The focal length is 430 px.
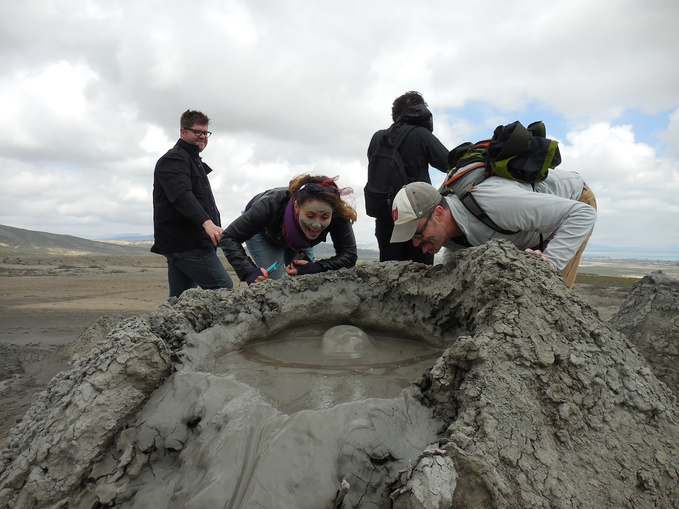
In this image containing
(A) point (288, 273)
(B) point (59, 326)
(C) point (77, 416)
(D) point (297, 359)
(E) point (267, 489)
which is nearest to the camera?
(E) point (267, 489)

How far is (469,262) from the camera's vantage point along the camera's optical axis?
83.5 inches

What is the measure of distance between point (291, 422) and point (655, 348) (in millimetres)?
2518

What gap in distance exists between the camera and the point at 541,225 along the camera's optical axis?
2.22 meters

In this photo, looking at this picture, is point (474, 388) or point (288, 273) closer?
point (474, 388)

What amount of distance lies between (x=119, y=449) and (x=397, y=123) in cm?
283

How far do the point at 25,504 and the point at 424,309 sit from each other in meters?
1.89

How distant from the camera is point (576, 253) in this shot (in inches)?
89.9

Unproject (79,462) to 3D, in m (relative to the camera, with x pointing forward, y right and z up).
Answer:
(1.60, -0.96, -0.77)

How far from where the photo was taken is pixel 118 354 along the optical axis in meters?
1.79

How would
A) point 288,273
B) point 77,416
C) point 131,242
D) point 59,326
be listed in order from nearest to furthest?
point 77,416, point 288,273, point 59,326, point 131,242

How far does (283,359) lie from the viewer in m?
2.18

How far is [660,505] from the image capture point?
158 cm

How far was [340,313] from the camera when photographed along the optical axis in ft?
8.29

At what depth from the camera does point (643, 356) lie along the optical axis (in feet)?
9.04

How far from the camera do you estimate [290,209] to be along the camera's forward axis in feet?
9.96

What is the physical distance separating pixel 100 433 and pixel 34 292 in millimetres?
10917

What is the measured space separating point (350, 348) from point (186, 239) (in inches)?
68.2

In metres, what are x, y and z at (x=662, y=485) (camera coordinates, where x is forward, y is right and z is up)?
(1.60, 1.19, -0.85)

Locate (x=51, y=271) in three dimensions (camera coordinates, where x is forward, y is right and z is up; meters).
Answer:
(15.82, -10.48, -0.61)

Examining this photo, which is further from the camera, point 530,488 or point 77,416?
point 77,416

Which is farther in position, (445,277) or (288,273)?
(288,273)

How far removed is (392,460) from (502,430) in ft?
1.28
